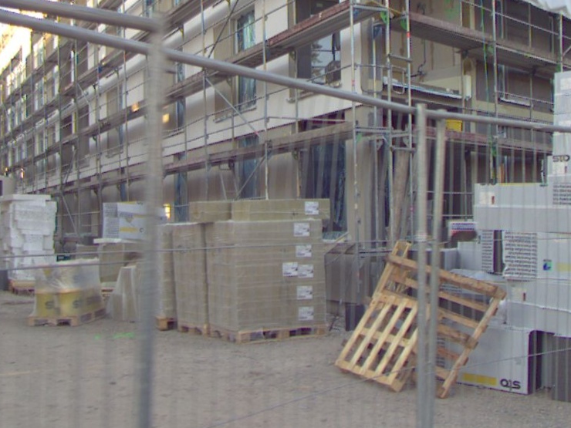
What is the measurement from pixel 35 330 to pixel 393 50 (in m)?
9.00

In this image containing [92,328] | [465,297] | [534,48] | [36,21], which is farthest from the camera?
[534,48]

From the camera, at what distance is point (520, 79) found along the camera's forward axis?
61.7 ft

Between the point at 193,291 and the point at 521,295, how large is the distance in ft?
13.8

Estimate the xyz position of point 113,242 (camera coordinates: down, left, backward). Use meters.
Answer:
(0.53, 3.31, -14.40)

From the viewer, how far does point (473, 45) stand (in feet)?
54.1

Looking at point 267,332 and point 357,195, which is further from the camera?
point 357,195

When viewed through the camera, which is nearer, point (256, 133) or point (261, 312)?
point (261, 312)

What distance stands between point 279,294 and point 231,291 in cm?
56

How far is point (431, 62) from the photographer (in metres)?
17.9

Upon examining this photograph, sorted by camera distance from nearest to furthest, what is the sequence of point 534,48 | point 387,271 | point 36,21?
point 36,21 → point 387,271 → point 534,48

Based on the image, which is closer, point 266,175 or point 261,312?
point 261,312

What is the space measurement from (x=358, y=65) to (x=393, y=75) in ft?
3.39

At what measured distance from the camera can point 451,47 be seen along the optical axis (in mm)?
17546

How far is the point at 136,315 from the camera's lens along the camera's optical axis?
37.3 ft

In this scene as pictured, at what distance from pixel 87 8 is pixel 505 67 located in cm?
1787

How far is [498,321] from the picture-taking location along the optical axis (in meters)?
6.85

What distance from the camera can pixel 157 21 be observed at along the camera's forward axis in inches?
76.5

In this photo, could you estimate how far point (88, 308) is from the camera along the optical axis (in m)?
11.6

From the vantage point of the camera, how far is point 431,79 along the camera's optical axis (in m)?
17.7

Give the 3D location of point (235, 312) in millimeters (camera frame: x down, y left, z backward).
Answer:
(1086, 586, -8783)

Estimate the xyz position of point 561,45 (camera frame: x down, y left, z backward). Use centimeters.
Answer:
(-417, -698, -2045)

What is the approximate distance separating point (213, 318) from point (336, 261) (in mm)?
6141
